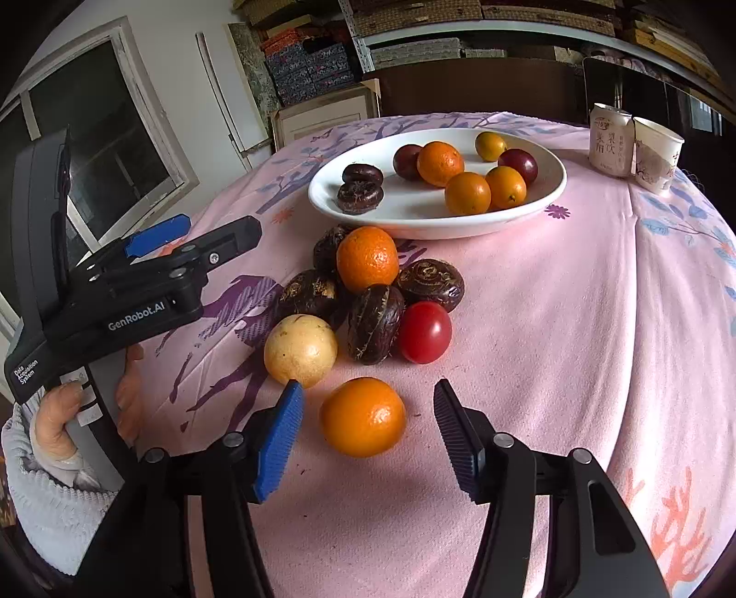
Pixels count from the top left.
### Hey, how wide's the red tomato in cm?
2.7 cm

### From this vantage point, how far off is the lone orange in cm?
10.5 cm

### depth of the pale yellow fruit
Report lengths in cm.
14.0 cm

